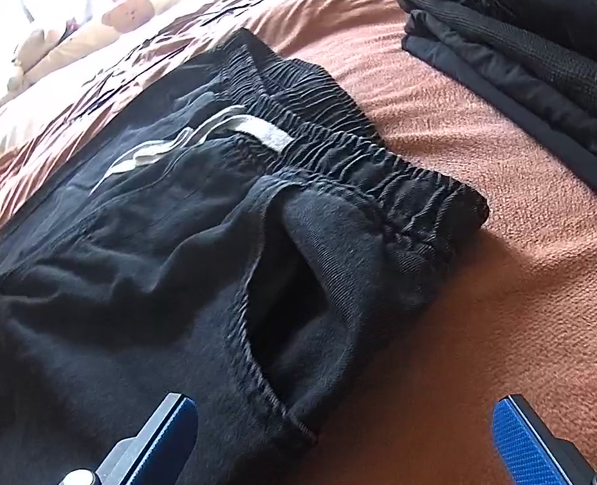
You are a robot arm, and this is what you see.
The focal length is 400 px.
Report the depth difference of the spot at pixel (342,106) with respect to the spot at pixel (349,426).
=> 0.115m
What's the distance from my viewpoint to the spot at pixel (36,65)?
=> 1.387m
Camera-to-spot at pixel (472,256) range?
=> 0.179m
How far from the camera would you say the spot at pixel (393,227) is?
=> 0.168m
Range to the spot at pixel (208,368)?
=> 0.163m
